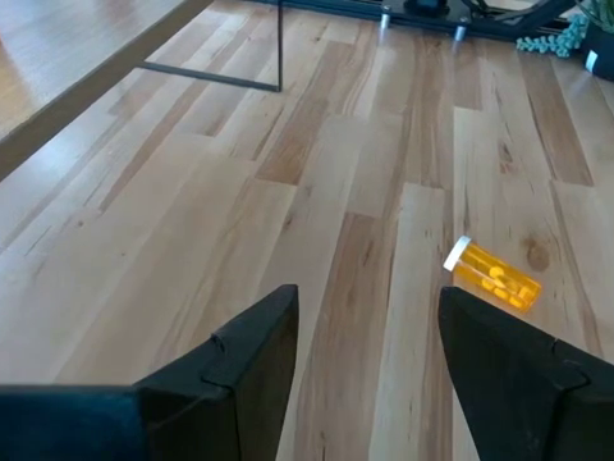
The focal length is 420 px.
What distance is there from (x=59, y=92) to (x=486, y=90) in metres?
0.453

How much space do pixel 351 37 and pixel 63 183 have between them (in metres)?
0.401

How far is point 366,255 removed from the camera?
12.12 inches

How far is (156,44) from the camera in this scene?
0.737 feet

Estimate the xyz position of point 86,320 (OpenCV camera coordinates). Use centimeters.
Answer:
(-13.8, 5.7, 26.9)

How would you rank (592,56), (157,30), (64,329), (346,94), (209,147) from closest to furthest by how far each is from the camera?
1. (157,30)
2. (64,329)
3. (209,147)
4. (346,94)
5. (592,56)

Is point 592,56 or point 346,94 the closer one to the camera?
point 346,94

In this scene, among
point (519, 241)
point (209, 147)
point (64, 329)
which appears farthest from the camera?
point (209, 147)

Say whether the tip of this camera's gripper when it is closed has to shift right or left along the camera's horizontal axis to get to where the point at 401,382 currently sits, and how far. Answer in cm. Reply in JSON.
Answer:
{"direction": "right", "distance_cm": 3.8}

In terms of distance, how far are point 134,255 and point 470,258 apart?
23.9 centimetres

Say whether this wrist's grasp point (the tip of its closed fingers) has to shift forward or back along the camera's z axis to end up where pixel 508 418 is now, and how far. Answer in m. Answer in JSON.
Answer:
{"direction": "back", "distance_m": 0.038}

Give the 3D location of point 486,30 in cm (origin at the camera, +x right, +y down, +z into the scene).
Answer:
(25.6, -28.5, 56.8)

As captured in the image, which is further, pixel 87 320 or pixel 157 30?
pixel 87 320

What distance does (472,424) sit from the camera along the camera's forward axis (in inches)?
3.32

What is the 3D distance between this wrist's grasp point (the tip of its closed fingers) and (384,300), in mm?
179

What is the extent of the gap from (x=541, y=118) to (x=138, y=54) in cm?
41.7

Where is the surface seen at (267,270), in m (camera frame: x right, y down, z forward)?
(-0.027, 0.029, 0.297)

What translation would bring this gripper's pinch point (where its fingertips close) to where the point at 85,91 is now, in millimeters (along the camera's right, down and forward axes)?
(-113, -79, 75)

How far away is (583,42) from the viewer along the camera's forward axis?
515mm

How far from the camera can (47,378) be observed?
0.801 ft

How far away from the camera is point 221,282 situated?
29.0cm

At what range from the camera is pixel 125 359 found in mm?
253

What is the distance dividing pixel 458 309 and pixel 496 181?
1.048ft

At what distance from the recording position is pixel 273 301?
95mm

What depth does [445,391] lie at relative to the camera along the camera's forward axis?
0.786ft

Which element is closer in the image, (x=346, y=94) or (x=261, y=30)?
(x=346, y=94)

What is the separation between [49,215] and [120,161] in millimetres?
74
